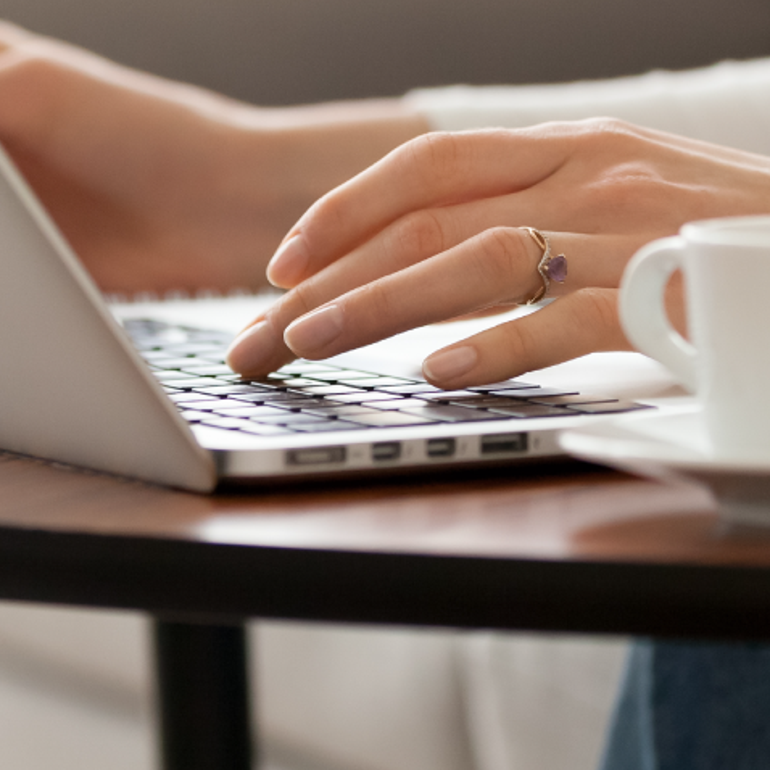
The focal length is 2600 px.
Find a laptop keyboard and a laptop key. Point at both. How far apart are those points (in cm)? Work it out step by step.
Laptop keyboard: at (331, 390), depth ≈ 76.8 cm
Laptop key: at (347, 414), depth ≈ 71.4 cm
Gap in the image plane ≈ 0.6 cm
Depth gap = 76.8 - 71.4 = 5.4 cm
Distance = sqrt(gap in the image plane^2 + depth gap^2) = sqrt(0.6^2 + 5.4^2) = 5.4 cm
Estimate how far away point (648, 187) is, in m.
0.824
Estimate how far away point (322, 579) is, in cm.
58.4
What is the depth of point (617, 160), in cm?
83.5
